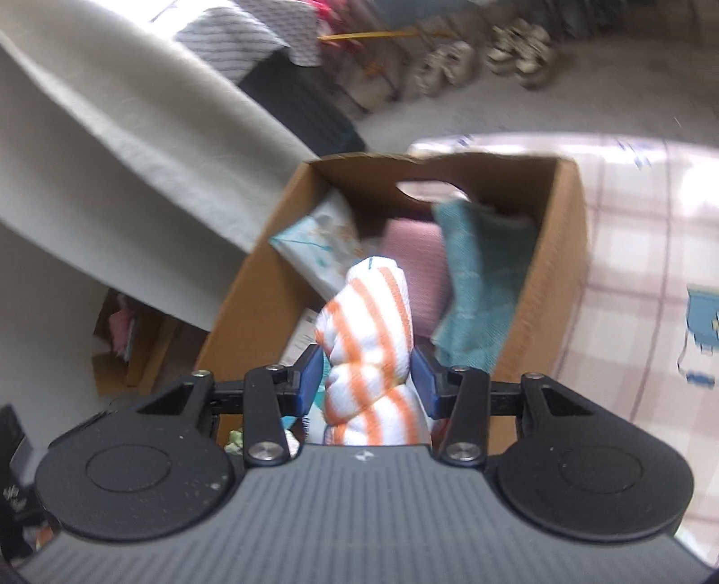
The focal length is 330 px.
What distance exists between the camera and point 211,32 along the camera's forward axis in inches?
26.58

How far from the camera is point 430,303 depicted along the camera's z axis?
307 mm

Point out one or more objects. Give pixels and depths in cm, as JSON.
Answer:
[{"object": "rolled orange-and-white striped towel", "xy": [369, 341], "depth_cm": 12.2}, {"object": "open box", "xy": [557, 279], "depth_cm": 17.5}]

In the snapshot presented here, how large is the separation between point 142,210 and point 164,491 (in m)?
0.76

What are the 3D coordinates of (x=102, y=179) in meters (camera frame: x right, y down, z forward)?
(-0.556, -0.202, 0.533)

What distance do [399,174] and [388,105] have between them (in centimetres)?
115.7

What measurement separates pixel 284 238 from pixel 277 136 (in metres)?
0.49

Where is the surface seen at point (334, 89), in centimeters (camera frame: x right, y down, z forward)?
(-14.3, -86.8, 141.1)

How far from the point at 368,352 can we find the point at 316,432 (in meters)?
0.22

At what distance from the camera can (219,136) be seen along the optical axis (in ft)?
2.15

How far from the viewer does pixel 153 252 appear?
666mm

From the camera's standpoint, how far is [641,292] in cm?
20.7

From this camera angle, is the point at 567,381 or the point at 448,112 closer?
the point at 567,381

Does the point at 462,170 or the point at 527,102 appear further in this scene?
the point at 527,102

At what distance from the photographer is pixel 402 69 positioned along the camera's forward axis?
52.30 inches

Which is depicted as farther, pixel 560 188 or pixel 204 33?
pixel 204 33

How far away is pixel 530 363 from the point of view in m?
0.17

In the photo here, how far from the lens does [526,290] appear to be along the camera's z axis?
0.17m
